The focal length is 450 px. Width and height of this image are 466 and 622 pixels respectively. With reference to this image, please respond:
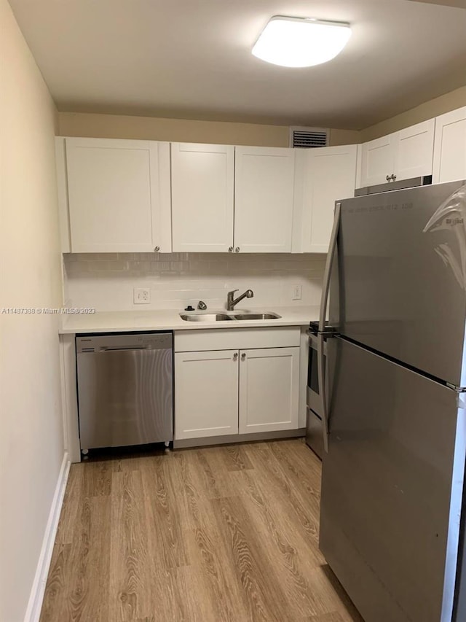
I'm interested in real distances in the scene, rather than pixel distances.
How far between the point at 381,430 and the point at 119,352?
6.11ft

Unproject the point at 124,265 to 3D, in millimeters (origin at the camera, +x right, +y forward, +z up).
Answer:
(-830, 3490, 352)

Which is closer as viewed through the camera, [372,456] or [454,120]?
[372,456]

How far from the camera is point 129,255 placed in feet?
11.4

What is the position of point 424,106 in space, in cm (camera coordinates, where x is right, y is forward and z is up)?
(124, 293, 132)

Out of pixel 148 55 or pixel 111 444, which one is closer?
pixel 148 55

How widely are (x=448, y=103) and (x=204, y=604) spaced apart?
2.96 meters

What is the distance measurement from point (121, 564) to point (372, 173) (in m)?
2.75

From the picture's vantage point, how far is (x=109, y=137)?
329 cm

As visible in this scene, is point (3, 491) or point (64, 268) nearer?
point (3, 491)

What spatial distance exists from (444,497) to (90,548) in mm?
1697

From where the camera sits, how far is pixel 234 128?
3.49 metres

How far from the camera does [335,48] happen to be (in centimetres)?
201

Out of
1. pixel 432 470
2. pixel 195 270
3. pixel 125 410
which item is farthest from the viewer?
pixel 195 270

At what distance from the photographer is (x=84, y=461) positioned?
3051mm

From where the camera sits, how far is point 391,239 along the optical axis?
1527 millimetres

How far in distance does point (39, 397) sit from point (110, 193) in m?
1.56

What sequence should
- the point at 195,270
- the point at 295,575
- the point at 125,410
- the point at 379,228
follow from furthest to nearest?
the point at 195,270 → the point at 125,410 → the point at 295,575 → the point at 379,228

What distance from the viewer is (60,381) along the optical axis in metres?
2.88

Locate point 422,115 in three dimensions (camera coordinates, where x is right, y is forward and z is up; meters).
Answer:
(1.23, 2.96, 1.27)

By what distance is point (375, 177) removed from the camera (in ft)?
10.1

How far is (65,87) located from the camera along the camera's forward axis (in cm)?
271

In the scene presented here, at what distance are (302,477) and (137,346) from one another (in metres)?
1.35
